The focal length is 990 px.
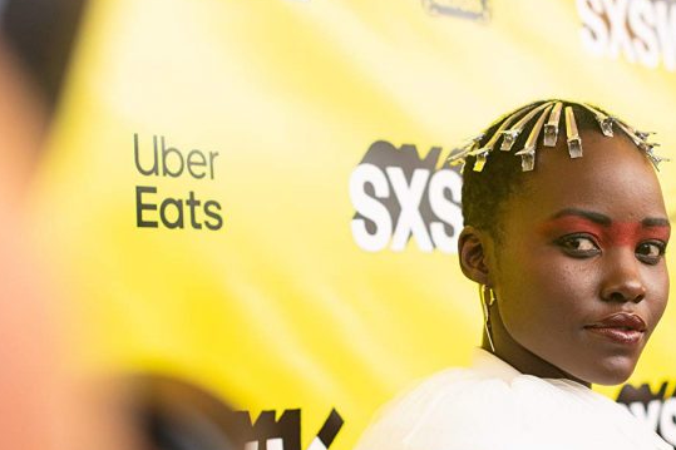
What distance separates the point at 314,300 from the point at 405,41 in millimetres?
355

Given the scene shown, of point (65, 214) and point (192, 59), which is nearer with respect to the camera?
point (65, 214)

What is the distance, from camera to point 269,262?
3.71 feet

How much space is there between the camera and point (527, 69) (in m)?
1.38

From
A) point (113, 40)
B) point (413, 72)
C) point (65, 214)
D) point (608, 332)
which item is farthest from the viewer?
point (413, 72)

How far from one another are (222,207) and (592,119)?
44 centimetres

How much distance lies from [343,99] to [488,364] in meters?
0.48

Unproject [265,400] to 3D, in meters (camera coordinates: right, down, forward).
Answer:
(-0.08, 0.20, 1.12)

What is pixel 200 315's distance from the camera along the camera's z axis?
108 centimetres

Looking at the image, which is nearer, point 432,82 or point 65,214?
point 65,214

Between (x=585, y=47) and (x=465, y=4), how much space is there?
0.22 meters

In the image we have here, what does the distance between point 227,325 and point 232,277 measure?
0.17ft

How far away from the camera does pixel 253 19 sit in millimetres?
1147

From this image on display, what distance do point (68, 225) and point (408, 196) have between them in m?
1.04

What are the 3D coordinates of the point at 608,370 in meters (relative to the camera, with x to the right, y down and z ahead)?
(0.22, 0.12, 0.81)

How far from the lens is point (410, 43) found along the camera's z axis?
1270 millimetres

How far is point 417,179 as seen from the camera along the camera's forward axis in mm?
1260

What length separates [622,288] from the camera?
2.61ft

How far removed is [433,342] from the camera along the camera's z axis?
125 centimetres

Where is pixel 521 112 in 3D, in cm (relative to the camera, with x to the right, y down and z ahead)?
(16, -10, 87)

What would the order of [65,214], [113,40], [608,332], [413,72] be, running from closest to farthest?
[65,214] < [608,332] < [113,40] < [413,72]

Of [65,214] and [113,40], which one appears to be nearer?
[65,214]

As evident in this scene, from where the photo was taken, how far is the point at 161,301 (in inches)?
41.8
